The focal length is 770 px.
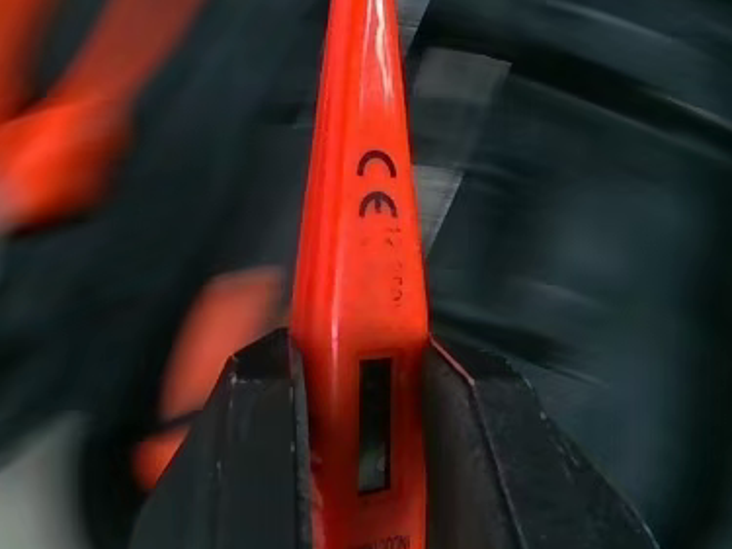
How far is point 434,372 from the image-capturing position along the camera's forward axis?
3.51 inches

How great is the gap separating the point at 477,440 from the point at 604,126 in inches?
5.43

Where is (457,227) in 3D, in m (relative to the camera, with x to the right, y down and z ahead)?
(0.020, -0.010, 0.173)

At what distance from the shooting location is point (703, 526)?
0.16 m

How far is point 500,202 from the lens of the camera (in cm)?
17.7

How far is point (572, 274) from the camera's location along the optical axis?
0.17 metres

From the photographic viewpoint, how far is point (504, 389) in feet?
0.26

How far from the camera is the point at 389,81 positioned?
97 millimetres

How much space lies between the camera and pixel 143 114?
6.54 inches

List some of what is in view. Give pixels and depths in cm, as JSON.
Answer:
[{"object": "small slim orange screwdriver", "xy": [358, 237], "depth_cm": 9.3}]

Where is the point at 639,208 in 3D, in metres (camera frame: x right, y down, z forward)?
(0.062, -0.015, 0.183)

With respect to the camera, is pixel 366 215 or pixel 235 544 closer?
pixel 235 544

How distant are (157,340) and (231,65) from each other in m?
0.06

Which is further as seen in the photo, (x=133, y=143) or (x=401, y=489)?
(x=133, y=143)

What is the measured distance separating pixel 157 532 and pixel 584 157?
0.15m

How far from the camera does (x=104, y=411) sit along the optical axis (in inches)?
5.60

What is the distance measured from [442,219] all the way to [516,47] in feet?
0.17
